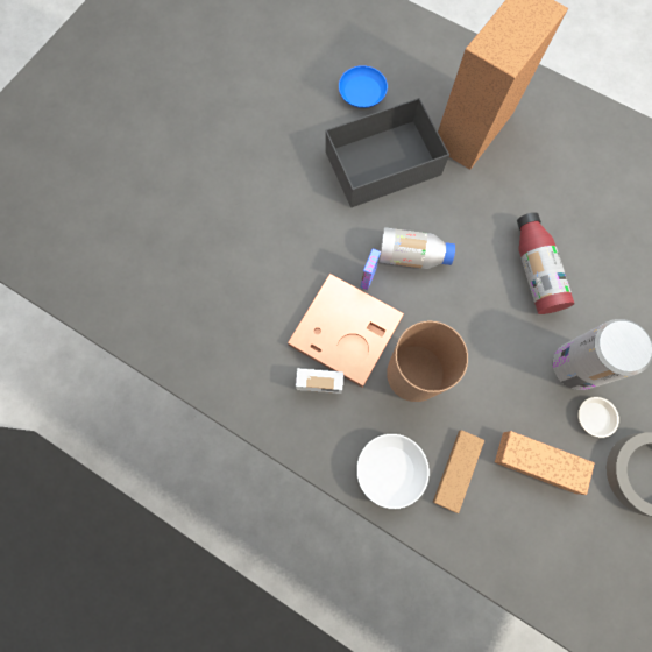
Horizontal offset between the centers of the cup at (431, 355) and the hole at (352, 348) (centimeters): 8.9
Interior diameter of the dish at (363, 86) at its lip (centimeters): 7.2
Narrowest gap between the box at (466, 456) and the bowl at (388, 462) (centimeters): 2.2
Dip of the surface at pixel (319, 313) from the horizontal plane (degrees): 0
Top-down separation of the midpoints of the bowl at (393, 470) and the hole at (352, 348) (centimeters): 16.3
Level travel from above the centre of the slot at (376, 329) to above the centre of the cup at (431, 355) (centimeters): 7.8
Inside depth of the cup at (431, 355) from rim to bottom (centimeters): 10.9
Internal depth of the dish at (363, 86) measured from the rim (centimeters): 1.2
